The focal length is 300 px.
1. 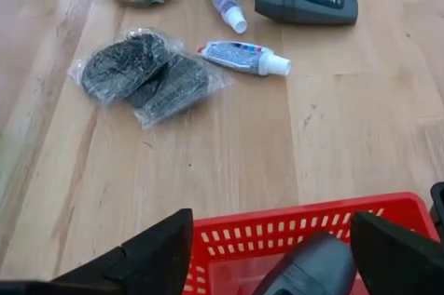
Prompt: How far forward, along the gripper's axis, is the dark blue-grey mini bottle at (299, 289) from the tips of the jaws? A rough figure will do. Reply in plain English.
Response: It's 4 centimetres.

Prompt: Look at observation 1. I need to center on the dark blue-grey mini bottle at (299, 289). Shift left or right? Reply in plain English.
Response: Right, no doubt.

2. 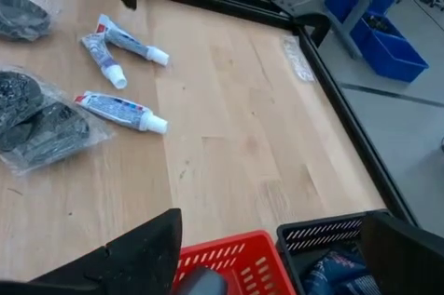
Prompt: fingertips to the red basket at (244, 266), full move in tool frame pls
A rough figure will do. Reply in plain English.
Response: I'd say 1 centimetre left, 12 centimetres down and 12 centimetres forward.

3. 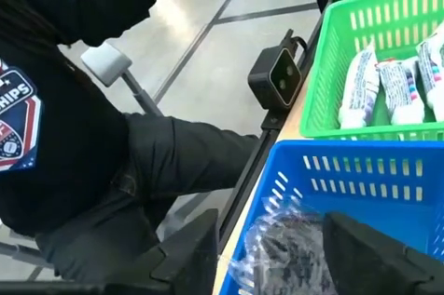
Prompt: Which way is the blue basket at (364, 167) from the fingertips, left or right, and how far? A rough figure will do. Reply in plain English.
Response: Just about 7 centimetres right.

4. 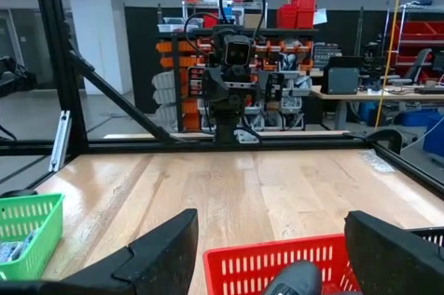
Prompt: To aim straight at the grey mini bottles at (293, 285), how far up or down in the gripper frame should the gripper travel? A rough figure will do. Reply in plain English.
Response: Target offset 13 centimetres down.

